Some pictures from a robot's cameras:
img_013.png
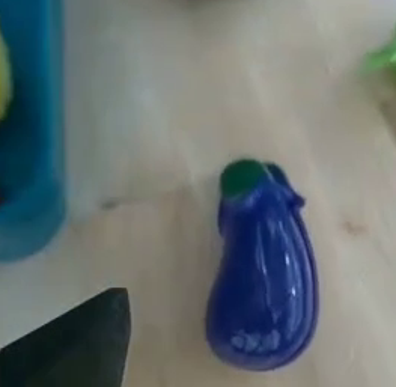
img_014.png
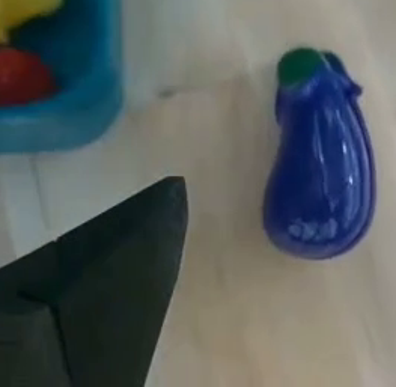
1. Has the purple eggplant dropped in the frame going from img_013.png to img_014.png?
no
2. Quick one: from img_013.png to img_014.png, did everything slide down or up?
up
